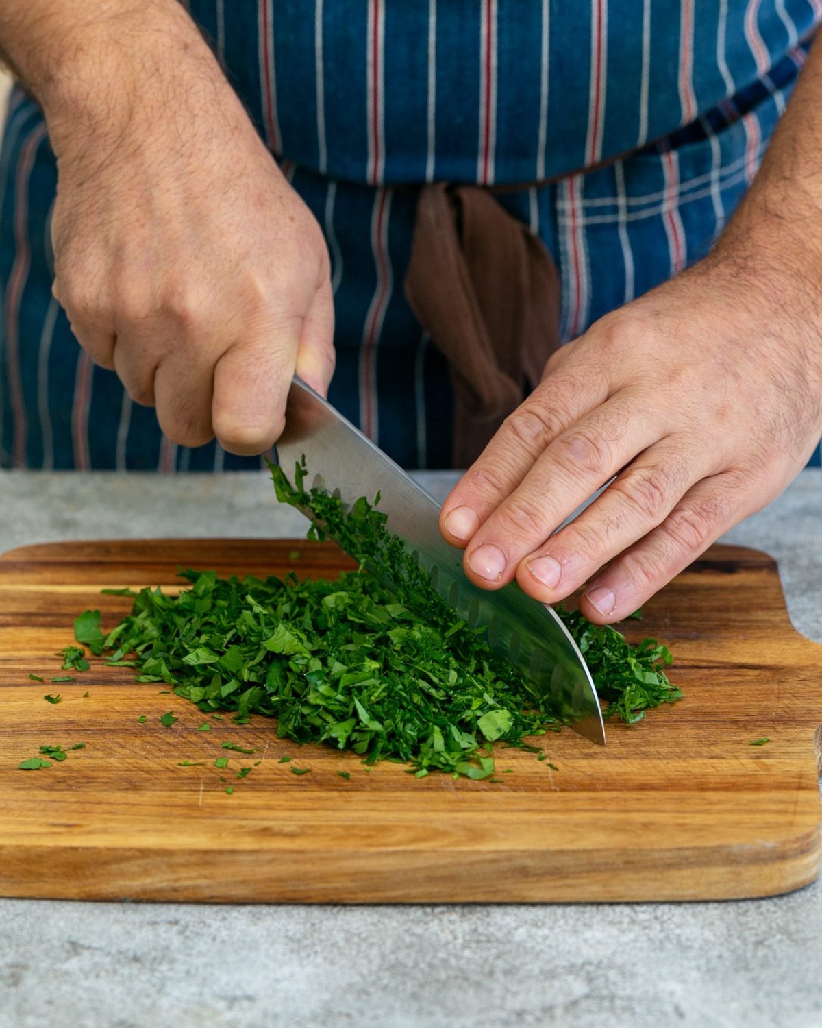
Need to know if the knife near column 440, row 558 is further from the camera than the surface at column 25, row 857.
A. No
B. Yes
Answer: B
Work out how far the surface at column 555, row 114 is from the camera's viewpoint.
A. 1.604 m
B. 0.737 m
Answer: B
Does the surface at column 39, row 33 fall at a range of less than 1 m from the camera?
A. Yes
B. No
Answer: A
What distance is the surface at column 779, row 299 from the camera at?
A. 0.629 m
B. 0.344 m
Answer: A
